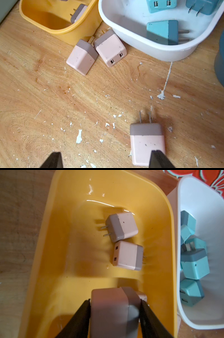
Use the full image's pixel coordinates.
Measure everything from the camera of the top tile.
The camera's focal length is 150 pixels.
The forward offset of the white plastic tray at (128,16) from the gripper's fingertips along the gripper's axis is 0.24 m.
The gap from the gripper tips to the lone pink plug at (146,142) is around 0.11 m.
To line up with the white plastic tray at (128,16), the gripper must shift right.
